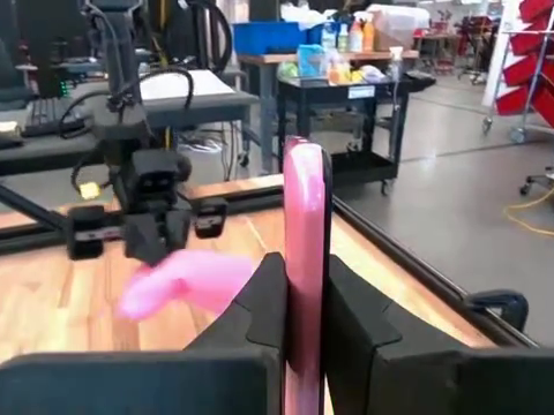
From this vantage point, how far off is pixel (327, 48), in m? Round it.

Around 2.71m

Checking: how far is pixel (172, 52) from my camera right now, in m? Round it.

Around 1.55m

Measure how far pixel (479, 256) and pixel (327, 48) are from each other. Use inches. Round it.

Around 68in

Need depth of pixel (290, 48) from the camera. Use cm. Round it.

Around 278cm

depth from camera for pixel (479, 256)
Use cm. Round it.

Around 228cm

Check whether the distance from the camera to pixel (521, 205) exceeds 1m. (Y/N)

Y

